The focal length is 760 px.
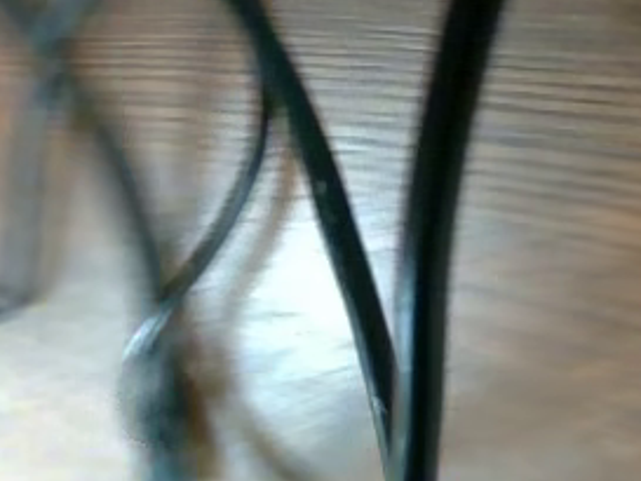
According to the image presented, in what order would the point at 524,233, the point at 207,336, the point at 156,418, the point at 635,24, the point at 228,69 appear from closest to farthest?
the point at 635,24 < the point at 524,233 < the point at 228,69 < the point at 207,336 < the point at 156,418

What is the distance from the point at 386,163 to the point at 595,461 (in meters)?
0.058

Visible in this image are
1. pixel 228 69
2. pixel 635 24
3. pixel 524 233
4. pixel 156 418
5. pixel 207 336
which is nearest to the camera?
pixel 635 24

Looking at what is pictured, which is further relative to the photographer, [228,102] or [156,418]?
[156,418]

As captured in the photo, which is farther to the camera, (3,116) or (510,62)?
(3,116)

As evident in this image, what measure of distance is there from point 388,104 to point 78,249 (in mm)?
106

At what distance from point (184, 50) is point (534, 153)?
69 mm

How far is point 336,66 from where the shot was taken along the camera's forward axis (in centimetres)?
11.9

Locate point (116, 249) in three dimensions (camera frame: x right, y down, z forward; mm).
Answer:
(-46, 2, 182)

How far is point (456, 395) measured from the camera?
0.131 meters

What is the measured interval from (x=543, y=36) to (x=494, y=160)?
1.9cm

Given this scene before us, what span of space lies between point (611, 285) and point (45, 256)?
0.151 meters

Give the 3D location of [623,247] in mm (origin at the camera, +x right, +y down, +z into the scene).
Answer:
(41, 1, 99)

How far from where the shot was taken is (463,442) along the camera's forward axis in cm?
13.4

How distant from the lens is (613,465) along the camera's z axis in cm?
11.5

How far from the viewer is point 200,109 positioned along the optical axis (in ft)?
0.470

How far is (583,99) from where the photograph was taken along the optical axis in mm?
95

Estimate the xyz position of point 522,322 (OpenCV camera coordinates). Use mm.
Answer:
(32, 13, 115)

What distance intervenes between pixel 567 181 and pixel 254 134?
5.8 centimetres

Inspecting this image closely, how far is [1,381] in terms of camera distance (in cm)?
25.9

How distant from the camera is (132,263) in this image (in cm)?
18.0

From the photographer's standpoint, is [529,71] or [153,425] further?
[153,425]

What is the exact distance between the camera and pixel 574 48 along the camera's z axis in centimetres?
9.3
